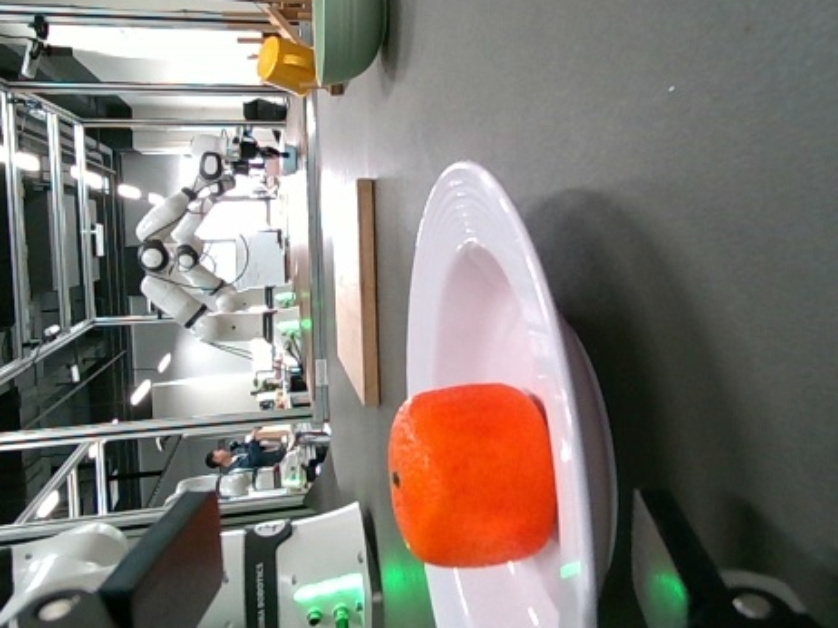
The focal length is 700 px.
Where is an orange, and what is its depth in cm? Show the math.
Location: (472, 467)
Endpoints: (462, 385), (480, 565)
Apparent span = √((480 − 462)² + (565 − 385)²) = 181 px
Actual span ≈ 6.4 cm
Depth = focal length × actual span / apparent span = 700 × 6.4 / 181 = 24.8 cm
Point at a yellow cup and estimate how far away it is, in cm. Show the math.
Location: (285, 64)
Endpoints: (282, 87), (298, 44)
Apparent span = √((298 − 282)² + (87 − 44)²) = 46 px
Actual span ≈ 6.4 cm
Depth = focal length × actual span / apparent span = 700 × 6.4 / 46 = 97.4 cm
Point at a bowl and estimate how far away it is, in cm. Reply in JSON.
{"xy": [350, 4], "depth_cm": 57.2}
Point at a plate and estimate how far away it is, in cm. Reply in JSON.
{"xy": [516, 621], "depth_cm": 26.1}
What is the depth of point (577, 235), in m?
0.242
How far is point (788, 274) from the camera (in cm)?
14.4
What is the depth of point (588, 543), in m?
0.151
